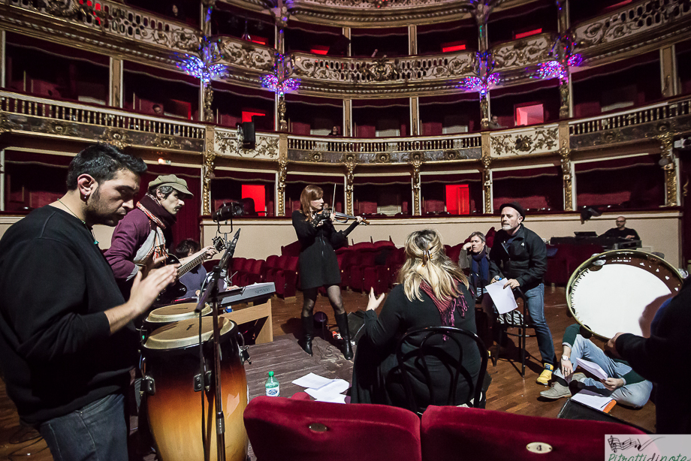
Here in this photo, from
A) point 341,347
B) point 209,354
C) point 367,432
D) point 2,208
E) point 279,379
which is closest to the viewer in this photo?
point 367,432

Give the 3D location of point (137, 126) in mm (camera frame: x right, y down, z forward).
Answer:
(-5896, -2964, 9708)

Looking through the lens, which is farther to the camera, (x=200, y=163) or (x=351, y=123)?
(x=351, y=123)

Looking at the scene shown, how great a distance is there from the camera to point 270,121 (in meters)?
13.7

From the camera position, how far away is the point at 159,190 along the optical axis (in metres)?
2.68

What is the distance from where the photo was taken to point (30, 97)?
26.8 feet

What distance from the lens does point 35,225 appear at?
44.1 inches

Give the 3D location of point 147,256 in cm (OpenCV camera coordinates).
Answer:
(-144, 19, 251)

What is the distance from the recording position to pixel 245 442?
1.86m

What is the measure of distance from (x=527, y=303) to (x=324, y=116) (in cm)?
1259

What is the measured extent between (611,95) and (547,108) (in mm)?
1884

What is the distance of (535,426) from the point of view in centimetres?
92

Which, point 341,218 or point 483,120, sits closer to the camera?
point 341,218

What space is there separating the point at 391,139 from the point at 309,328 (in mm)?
10277

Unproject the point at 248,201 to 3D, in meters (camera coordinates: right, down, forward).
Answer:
(-3.52, -1.06, 12.40)

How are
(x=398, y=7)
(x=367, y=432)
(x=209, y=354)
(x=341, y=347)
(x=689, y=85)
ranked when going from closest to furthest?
(x=367, y=432) → (x=209, y=354) → (x=341, y=347) → (x=689, y=85) → (x=398, y=7)

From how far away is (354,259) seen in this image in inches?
340

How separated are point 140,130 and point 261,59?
481 cm

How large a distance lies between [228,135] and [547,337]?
35.3ft

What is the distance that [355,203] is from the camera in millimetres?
14179

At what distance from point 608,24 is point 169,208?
13.4m

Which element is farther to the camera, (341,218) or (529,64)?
(529,64)

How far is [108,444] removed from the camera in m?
1.27
